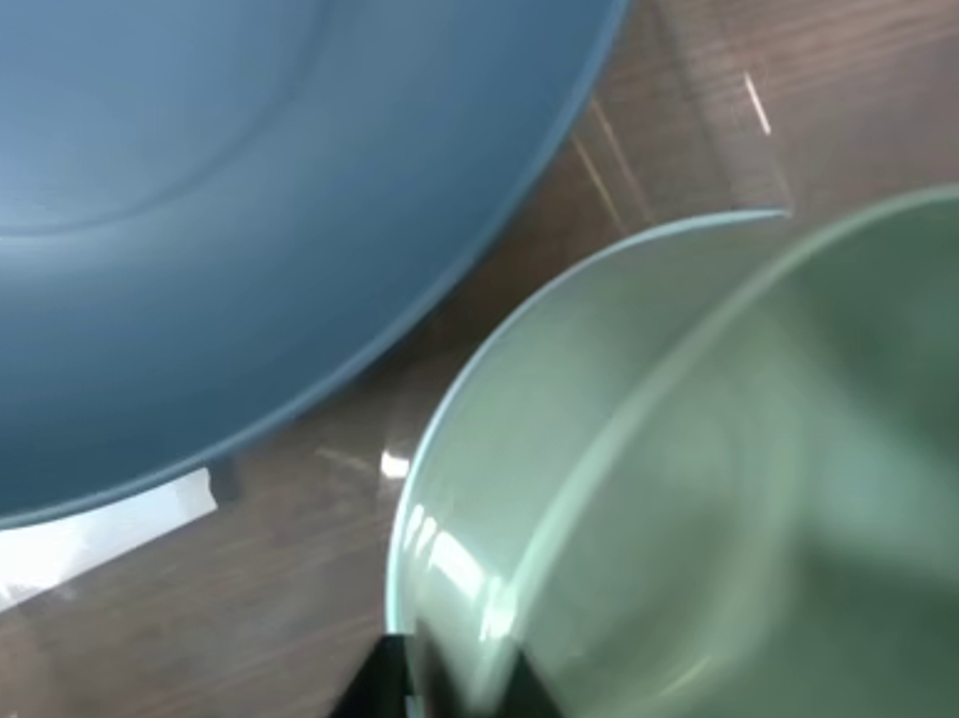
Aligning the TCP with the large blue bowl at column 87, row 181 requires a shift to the left.
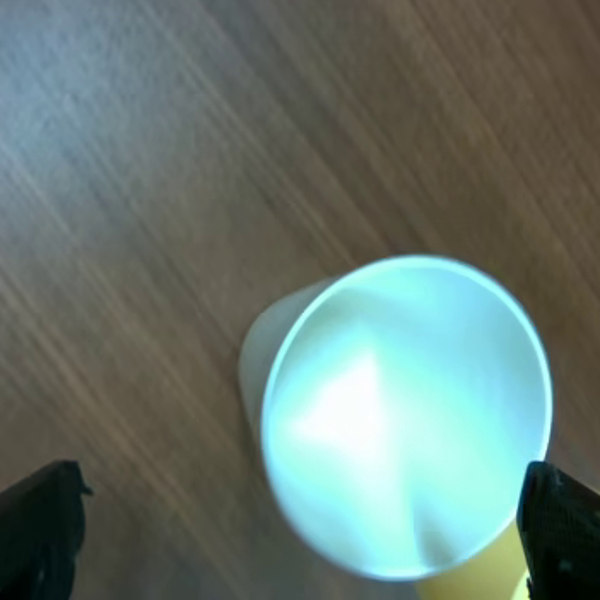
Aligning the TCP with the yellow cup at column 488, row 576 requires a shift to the right.
